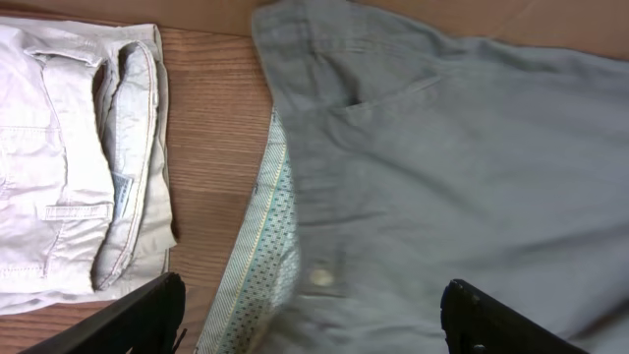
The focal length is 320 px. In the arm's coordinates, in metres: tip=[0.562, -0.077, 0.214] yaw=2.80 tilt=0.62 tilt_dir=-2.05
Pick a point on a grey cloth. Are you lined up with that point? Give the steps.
Grey cloth: at (457, 134)
Going straight down, the gripper lands at: (292, 247)
Offset right in the image ≈ 0.171 m
Offset up in the image ≈ 0.117 m
Image right, in the arm's axes = (cos(yaw), sin(yaw)) = (cos(2.80), sin(2.80)) = (-0.942, 0.335)
Image up, in the arm's axes = (-sin(yaw), cos(yaw)) = (-0.335, -0.942)
Move = offset right × image right + offset up × image up = 0.171 × (-0.942, 0.335) + 0.117 × (-0.335, -0.942) = (-0.200, -0.053) m
Target = tip + move = (0.562, -0.077) + (-0.200, -0.053) = (0.362, -0.130) m
Length of the move = √((-0.200)² + (-0.053)²) = 0.207 m
Lined up (within 0.02 m)? 0.207 ≥ 0.02, so no
